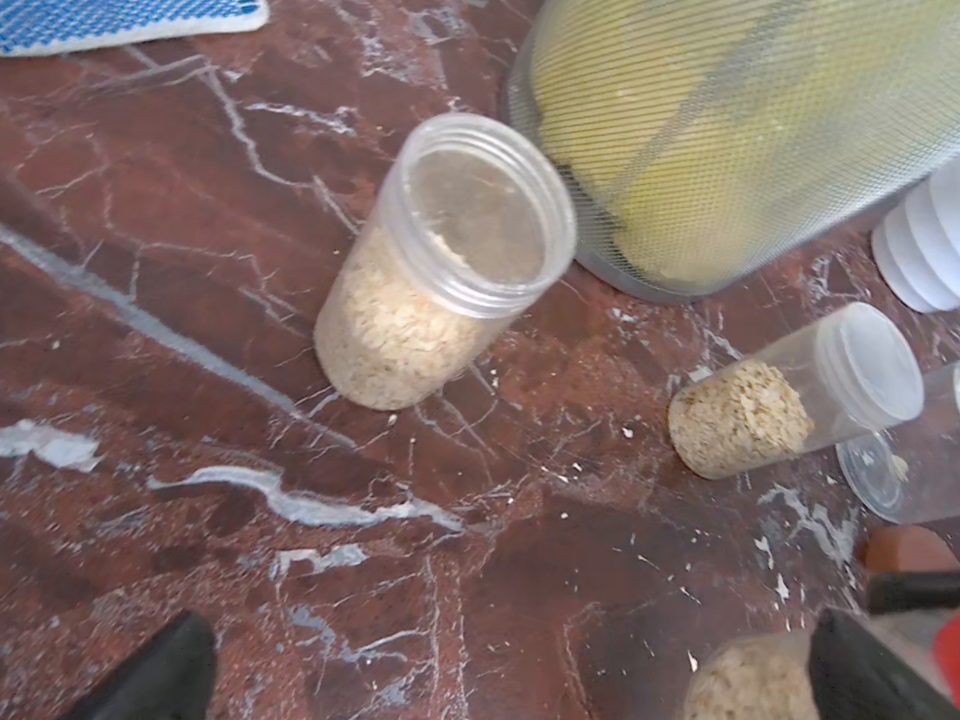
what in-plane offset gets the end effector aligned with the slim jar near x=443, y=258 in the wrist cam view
Move 22 millimetres left and 23 millimetres up to align with the slim jar near x=443, y=258.
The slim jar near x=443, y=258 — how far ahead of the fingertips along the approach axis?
Approx. 99 millimetres.
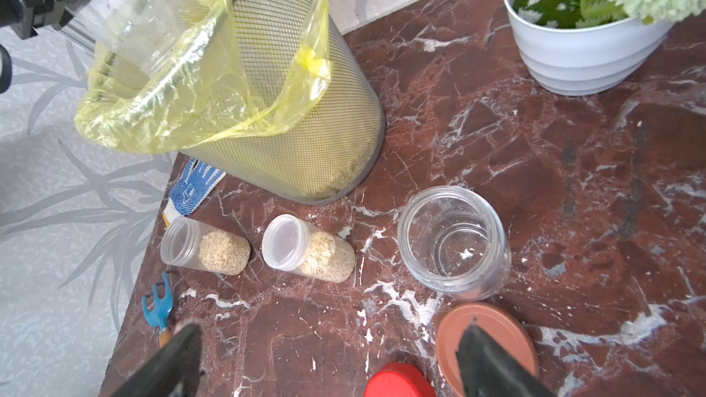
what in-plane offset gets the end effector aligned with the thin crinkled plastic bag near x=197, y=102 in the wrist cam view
Move 102 millimetres left and 31 millimetres up to align with the thin crinkled plastic bag.
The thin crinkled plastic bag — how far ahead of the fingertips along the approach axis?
Approx. 159 millimetres.
